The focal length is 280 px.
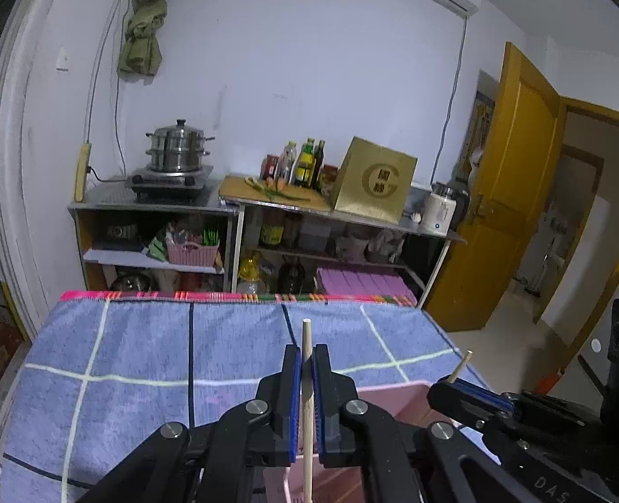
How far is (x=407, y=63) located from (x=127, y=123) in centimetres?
156.2

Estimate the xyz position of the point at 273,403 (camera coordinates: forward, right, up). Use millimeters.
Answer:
(79, -12, -49)

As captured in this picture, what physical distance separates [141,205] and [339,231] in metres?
1.052

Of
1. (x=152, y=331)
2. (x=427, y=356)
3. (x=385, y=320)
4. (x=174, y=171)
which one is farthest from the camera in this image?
(x=174, y=171)

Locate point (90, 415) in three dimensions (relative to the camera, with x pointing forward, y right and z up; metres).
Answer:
(0.208, -0.268, -0.188)

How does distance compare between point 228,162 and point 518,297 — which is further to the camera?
point 518,297

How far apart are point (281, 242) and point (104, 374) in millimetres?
1221

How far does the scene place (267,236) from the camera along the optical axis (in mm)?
1422

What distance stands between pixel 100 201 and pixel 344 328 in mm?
1038

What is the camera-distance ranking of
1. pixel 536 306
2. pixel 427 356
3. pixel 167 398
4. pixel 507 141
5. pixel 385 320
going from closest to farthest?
1. pixel 167 398
2. pixel 427 356
3. pixel 385 320
4. pixel 507 141
5. pixel 536 306

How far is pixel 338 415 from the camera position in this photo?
0.241 feet

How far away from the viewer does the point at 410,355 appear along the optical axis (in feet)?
1.473

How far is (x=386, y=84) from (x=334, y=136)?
447mm

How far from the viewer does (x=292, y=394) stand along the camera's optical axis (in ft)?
0.273

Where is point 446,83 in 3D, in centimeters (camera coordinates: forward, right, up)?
(131.8, 83.8, 106.8)

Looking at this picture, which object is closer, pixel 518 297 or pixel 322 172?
pixel 322 172

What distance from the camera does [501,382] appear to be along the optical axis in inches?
53.27

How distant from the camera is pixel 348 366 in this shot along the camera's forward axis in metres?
0.401

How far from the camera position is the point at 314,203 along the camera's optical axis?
1.130 meters

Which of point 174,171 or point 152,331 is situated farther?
point 174,171

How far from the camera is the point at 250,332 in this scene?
41.8cm

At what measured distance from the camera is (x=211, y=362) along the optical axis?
0.348 meters

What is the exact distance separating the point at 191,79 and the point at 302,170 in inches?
30.77
